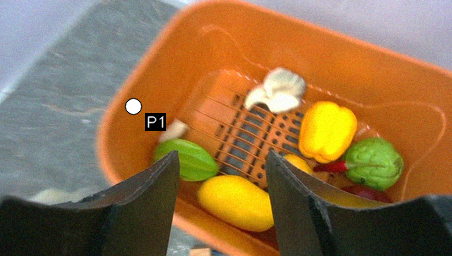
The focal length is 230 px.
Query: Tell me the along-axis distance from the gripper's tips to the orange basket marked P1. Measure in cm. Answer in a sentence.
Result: Only counting the approach direction, the orange basket marked P1 is forward of the fingertip plane by 11.2 centimeters.
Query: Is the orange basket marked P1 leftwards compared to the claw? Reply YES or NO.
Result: YES
